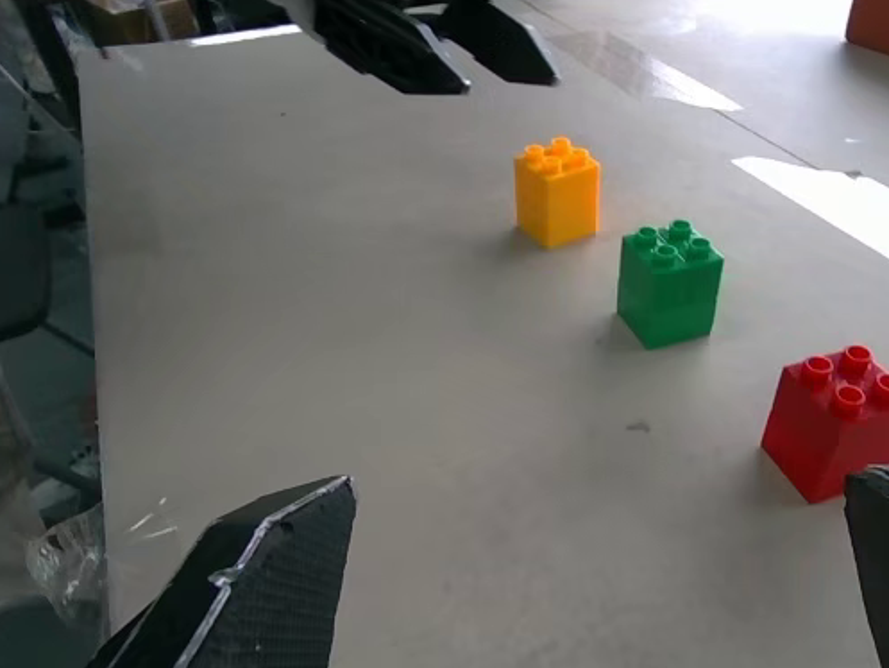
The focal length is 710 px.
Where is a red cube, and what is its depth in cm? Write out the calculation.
Location: (841, 412)
Opposite edges: (776, 465), (886, 373)
Size in pixels = sqrt((886 - 776)^2 + (465 - 373)^2) = 143 px
Actual size: about 4.6 cm
Distance from the camera = focal length * actual size / size in pixels = 710 * 4.6 / 143 = 22.8 cm
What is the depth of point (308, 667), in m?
0.081
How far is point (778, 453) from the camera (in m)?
0.240
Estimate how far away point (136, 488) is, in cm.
23.7
